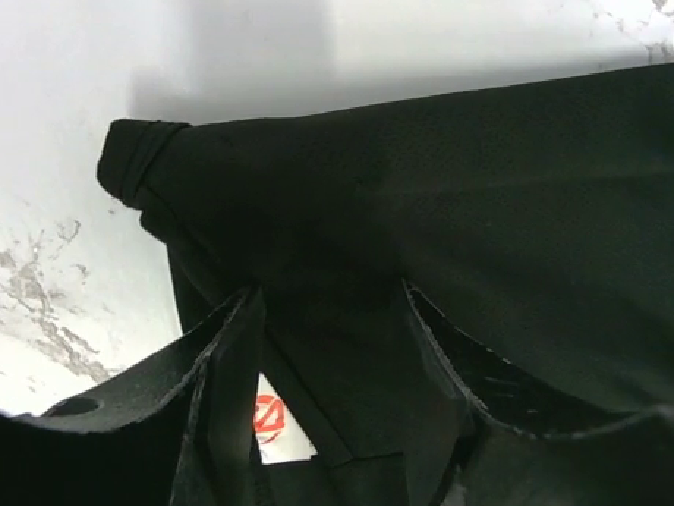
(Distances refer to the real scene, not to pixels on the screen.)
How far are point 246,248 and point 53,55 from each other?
63 mm

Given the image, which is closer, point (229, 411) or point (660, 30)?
point (229, 411)

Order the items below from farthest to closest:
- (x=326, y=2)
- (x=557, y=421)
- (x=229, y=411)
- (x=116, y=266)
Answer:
(x=116, y=266)
(x=326, y=2)
(x=229, y=411)
(x=557, y=421)

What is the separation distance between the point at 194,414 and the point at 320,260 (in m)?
0.072

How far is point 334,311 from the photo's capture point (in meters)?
0.152

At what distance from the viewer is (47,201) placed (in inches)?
5.51

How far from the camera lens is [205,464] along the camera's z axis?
8.6cm

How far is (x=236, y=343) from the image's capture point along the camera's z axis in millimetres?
110

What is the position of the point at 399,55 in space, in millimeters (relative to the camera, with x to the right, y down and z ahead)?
(15, -46, 132)

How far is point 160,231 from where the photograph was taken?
0.456 feet

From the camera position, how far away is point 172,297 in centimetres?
15.3

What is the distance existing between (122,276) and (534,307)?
0.357ft

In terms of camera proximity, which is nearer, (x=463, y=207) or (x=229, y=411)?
(x=229, y=411)

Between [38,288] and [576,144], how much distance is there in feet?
0.461

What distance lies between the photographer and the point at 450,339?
0.349 ft

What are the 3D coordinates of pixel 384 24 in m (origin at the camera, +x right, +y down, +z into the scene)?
(0.011, -0.052, 0.129)

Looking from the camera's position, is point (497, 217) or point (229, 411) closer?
point (229, 411)

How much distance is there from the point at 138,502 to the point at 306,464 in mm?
122

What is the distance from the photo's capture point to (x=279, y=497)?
6.97 inches

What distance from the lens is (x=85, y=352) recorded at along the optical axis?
15.7cm

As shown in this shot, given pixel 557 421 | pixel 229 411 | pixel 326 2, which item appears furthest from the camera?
pixel 326 2

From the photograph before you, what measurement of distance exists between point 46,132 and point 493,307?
120 millimetres

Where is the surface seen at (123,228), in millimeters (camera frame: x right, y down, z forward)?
(-54, -6, 144)
